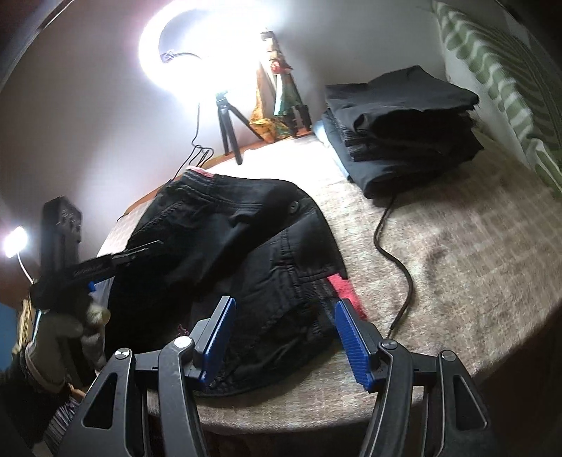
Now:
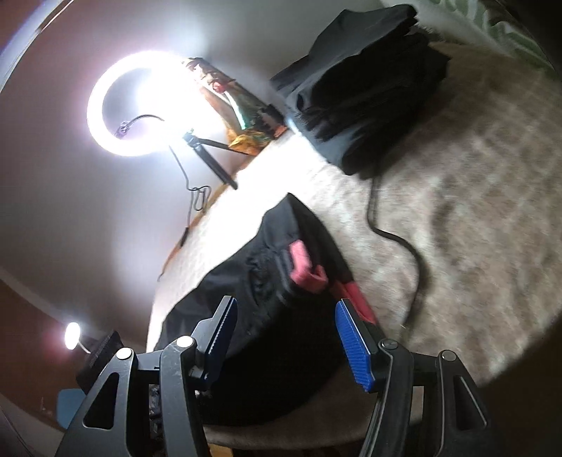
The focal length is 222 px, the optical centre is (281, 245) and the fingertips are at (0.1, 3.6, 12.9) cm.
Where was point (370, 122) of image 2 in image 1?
[403, 165]
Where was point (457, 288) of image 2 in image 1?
[436, 313]
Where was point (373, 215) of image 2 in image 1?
[379, 237]
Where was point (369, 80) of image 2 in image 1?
[417, 134]
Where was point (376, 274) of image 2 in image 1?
[372, 282]
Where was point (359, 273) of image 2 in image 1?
[356, 277]
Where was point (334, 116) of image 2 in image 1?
[375, 146]
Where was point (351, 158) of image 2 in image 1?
[377, 185]
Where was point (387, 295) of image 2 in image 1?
[379, 302]
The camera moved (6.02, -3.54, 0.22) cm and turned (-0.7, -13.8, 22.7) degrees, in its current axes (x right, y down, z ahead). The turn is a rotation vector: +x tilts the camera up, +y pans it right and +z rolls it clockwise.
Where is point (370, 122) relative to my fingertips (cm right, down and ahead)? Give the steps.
In image 1: (403, 165)
Lens distortion: noticeable, but triangulation still works here
Corrected for the turn = (403, 165) rotated by (0.7, 13.8, -22.7) degrees = (432, 89)
Shift in x = 432 - 370 = 62 px
Pixels from centre = 432 - 281 = 151 px
Depth = (focal length * move right - pixels from centre * move ahead) / shift = (222 * 6.02 - 151 * 0.22) / 62 = (1336.44 - 33.22) / 62 = 1303.22 / 62 = 21.0 cm
Right of the camera ~ 10.2 cm
Down from the camera ~ -14.0 cm
Offset = (right, down, depth) - fingertips = (10.2, -14.0, 21.0) - (0.1, 3.6, 12.9) = (10.1, -17.6, 8.1) cm
If I closed now, would that point be between the fingertips? no
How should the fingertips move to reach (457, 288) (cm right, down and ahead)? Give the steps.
In image 1: (436, 313)
Lens distortion: too large to triangulate
Depth ~ 11.4 cm
Right of the camera ~ 12.1 cm
Down from the camera ~ 3.0 cm
Offset = (right, down, depth) - fingertips = (12.1, 3.0, 11.4) - (0.1, 3.6, 12.9) = (12.0, -0.6, -1.5) cm
If I closed now, would that point be between the fingertips? no
